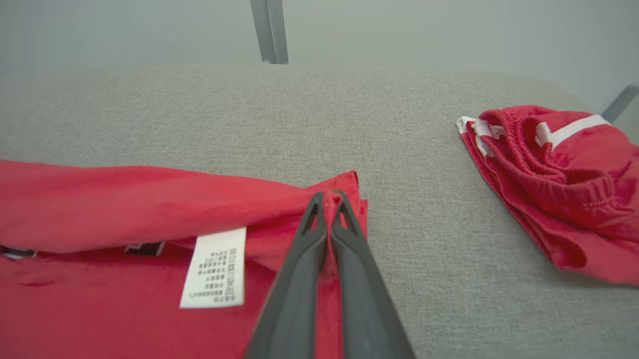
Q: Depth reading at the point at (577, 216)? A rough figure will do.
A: 15 cm
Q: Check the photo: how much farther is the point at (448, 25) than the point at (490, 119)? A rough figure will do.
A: 34 cm
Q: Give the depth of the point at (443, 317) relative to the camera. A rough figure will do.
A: 15 cm
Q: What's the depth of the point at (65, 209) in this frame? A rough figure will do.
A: 16 cm
